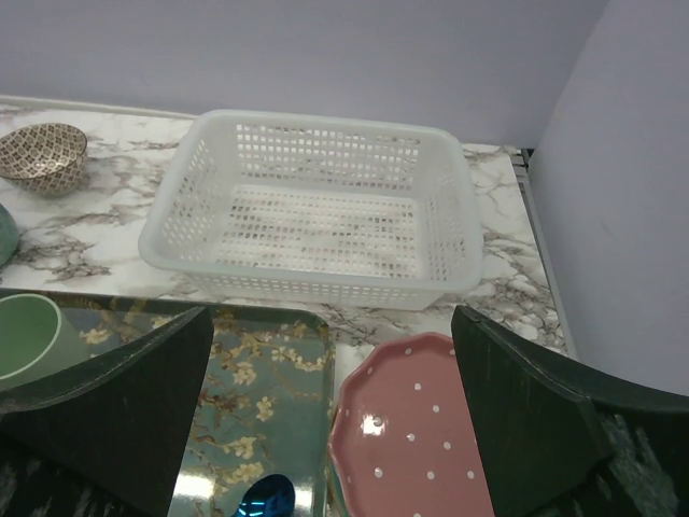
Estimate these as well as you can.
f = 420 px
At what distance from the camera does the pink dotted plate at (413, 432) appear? 36.6 centimeters from the camera.
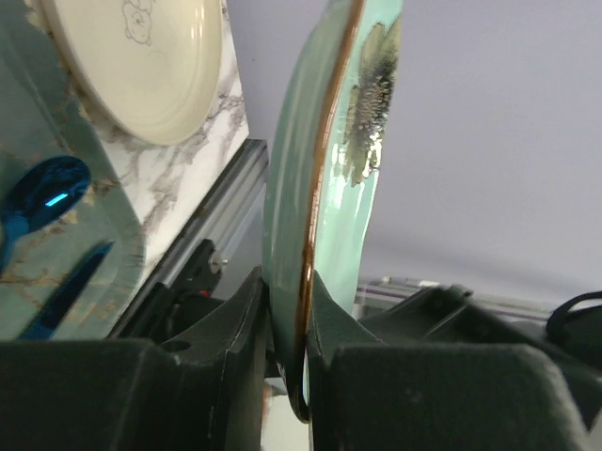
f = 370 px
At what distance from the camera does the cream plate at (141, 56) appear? 28.8 centimeters from the camera.
